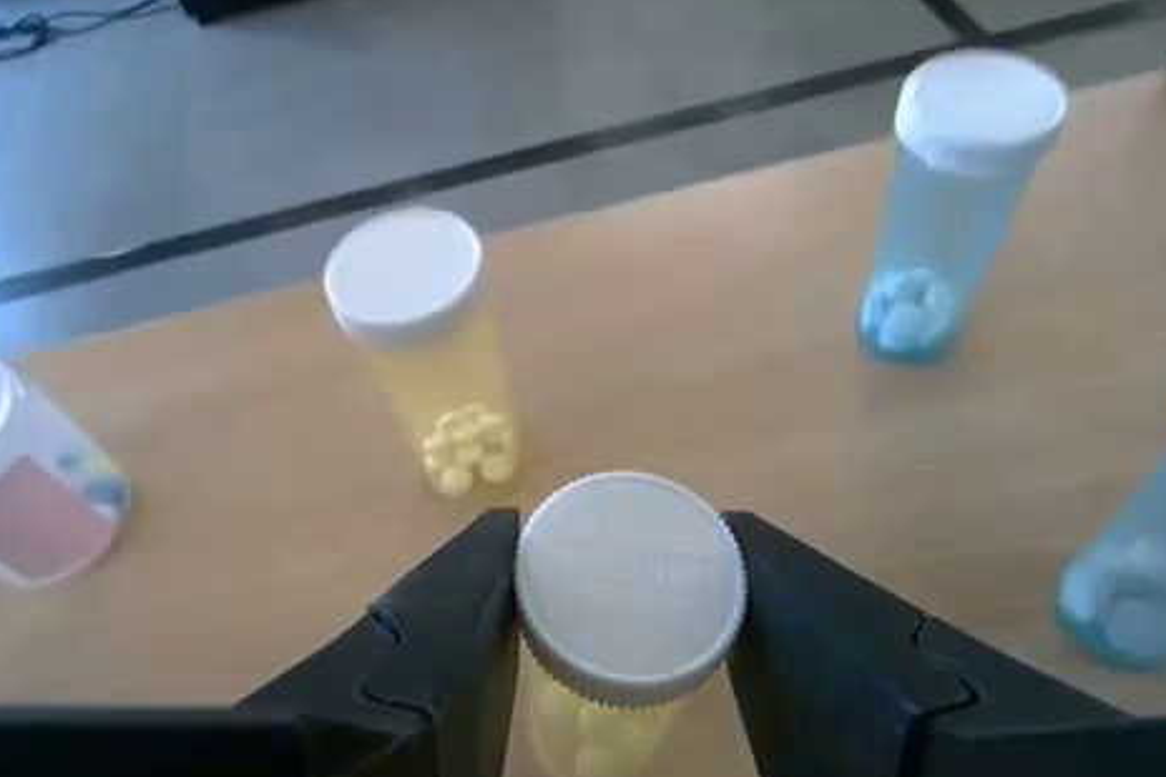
Question: Left or right: which way does the white cap at x=629, y=567 travel to reach the yellow medicine bottle at x=405, y=285 in this shot?
Answer: left

Question: The white cap at x=629, y=567 is fixed in place; which horizontal direction should the small bottle at x=981, y=111 be shifted to reach it?
Answer: left

Question: With respect to the small bottle at x=981, y=111, does the white cap at x=629, y=567 appear down or up in the frame?
Answer: down

Question: With the camera as the reference point, is the small bottle at x=981, y=111 closer or farther than the white cap at x=629, y=567?
Answer: farther

Question: If the robot picked up the small bottle at x=981, y=111, which way would it have to carry it in the image to reach the yellow medicine bottle at x=405, y=285, down or up?
Answer: down

Question: Is the 1.5 in finger gap wide enough to fit the small bottle at x=981, y=111? Return a boolean.
Answer: True

